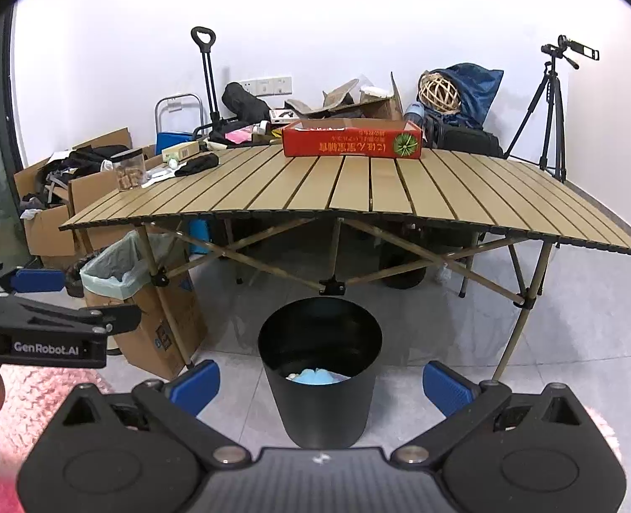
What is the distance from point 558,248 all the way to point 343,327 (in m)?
1.445

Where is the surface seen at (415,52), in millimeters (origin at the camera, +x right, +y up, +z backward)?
(443, 953, -1151)

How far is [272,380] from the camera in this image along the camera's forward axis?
1.586 ft

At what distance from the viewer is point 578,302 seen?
92.7 centimetres

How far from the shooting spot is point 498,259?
1227 mm

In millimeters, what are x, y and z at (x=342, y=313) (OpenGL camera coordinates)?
(54, -115, -615)

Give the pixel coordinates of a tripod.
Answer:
(553, 109)

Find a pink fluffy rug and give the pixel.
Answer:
(33, 390)

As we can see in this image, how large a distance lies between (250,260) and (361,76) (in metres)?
0.998

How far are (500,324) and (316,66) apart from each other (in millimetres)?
1322

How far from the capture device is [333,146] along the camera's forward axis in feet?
2.334

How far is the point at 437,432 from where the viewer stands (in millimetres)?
58

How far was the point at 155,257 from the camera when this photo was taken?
68.5cm

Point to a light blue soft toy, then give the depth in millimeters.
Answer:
[316,376], 582 millimeters

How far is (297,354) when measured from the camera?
655 millimetres

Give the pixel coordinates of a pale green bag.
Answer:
(117, 272)

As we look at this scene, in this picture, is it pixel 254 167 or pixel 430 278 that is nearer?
pixel 254 167

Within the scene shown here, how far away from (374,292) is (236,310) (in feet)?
1.575

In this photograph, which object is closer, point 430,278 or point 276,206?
point 276,206

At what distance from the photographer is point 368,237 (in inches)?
56.22

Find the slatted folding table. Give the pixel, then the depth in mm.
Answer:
[364, 189], 494 mm

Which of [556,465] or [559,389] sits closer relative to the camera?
[556,465]
